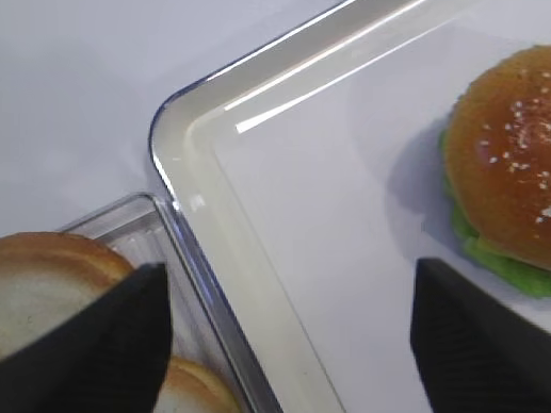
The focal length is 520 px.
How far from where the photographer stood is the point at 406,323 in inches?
11.11

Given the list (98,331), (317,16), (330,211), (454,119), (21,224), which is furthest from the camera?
(21,224)

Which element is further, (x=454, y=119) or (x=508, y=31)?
(x=508, y=31)

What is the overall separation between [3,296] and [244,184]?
0.128 m

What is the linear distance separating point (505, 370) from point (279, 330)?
8.64 inches

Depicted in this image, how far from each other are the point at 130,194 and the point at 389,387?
0.179 metres

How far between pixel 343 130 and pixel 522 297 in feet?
0.422

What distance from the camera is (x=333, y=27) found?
0.866 ft

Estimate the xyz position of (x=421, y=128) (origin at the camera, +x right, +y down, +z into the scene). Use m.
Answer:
(0.078, -0.042, 0.277)

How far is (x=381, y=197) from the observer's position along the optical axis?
0.921ft

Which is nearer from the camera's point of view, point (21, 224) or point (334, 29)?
point (334, 29)

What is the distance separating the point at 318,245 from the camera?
11.27 inches

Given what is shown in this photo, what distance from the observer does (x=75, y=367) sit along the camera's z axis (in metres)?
0.075

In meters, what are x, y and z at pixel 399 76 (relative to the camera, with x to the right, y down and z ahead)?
(0.066, -0.070, 0.277)

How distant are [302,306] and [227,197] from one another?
73 millimetres

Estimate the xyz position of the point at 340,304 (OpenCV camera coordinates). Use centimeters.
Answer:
(3.6, 5.4, 28.6)

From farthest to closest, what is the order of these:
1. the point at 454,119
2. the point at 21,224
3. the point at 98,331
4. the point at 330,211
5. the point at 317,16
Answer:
the point at 21,224
the point at 330,211
the point at 317,16
the point at 454,119
the point at 98,331

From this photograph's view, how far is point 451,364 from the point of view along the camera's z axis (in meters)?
0.098

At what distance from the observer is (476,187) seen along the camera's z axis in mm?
214

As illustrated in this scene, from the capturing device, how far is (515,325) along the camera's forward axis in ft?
0.285

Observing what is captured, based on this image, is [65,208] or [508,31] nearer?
[508,31]

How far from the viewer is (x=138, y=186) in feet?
0.978

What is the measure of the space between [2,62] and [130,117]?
0.271 feet
